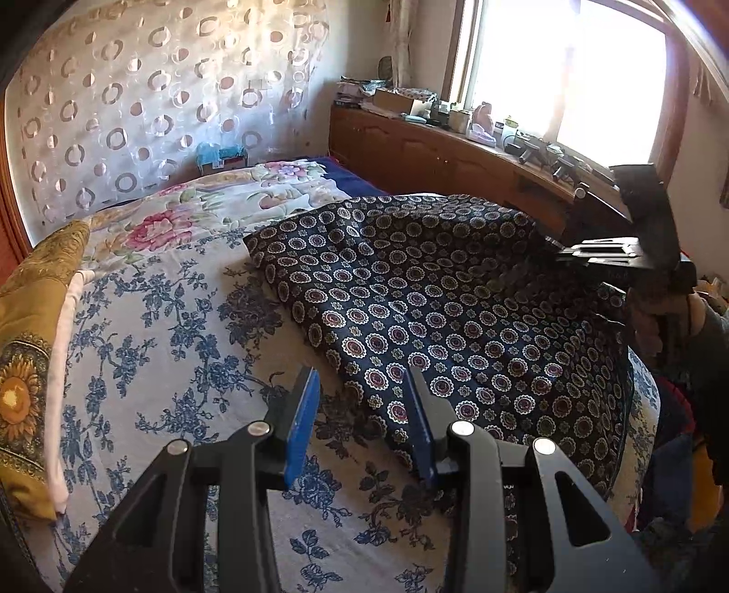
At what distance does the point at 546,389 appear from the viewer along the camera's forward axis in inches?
6.49

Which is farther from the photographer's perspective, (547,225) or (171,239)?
(547,225)

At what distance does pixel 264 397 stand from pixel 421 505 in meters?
0.114

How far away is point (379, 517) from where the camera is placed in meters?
0.117

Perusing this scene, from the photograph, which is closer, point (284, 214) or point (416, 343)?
point (416, 343)

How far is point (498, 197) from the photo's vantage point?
114.1cm

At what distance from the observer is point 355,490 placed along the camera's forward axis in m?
0.128

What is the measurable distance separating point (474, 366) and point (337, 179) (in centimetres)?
113.2

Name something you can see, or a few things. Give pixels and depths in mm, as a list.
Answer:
- dark medallion-print garment (455, 310): 222 mm
- bed (173, 329): 186 mm

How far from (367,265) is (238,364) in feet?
0.445

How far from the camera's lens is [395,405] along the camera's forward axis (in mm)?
156

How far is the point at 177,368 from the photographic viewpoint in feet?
0.538

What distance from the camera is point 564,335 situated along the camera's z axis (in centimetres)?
20.8

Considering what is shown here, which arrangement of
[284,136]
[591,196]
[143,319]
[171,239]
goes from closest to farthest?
[143,319] < [591,196] < [171,239] < [284,136]

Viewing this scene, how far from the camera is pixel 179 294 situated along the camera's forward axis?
0.696 ft

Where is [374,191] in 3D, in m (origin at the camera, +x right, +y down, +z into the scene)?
(0.053, -0.447, 1.068)

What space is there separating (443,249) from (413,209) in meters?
0.060

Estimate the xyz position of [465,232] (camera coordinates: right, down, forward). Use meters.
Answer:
(0.108, -0.074, 0.272)
